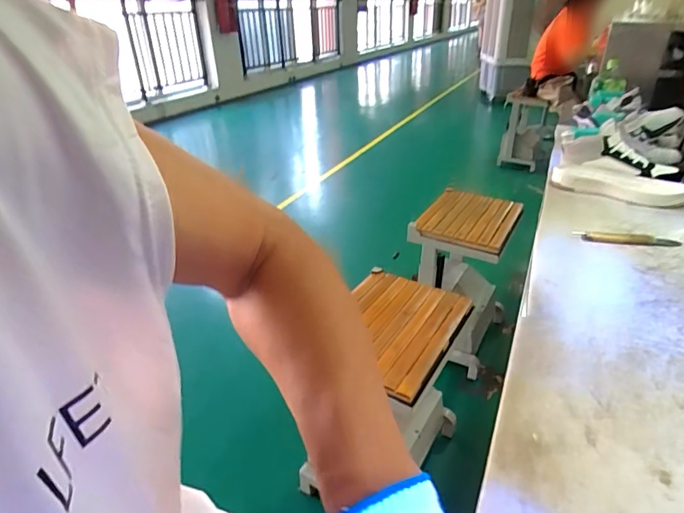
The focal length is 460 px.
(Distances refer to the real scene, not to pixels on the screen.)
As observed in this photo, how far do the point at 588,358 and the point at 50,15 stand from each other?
1.993 feet

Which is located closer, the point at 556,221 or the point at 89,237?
the point at 89,237

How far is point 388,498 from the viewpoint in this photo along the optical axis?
0.878ft

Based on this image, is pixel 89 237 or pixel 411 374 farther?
pixel 411 374

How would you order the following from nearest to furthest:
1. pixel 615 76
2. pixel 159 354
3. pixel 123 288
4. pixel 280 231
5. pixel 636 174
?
pixel 123 288 → pixel 159 354 → pixel 280 231 → pixel 636 174 → pixel 615 76

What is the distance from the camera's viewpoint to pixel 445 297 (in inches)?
45.18

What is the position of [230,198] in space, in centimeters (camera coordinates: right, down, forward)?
(-8.4, -4.4, 35.4)

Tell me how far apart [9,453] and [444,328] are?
3.050ft

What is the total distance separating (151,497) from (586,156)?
112.5cm

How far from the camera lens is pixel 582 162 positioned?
108.3 cm

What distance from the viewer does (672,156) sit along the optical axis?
114.3 cm

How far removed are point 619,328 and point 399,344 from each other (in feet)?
1.542

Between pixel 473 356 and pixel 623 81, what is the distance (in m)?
1.049

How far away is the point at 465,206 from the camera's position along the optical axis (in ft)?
5.254

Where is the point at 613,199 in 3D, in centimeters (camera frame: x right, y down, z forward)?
(61.5, -12.8, 99.9)

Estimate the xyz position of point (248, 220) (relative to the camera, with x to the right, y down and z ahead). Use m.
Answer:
(-0.070, -0.027, 0.352)

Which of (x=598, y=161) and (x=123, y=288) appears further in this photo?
(x=598, y=161)

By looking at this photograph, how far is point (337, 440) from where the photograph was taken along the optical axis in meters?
0.293

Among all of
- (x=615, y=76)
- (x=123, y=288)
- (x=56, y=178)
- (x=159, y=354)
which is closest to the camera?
(x=56, y=178)

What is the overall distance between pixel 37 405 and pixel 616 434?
0.504 m

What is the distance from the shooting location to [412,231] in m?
1.436

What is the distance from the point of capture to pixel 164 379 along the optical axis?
0.320m

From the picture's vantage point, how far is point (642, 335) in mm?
586
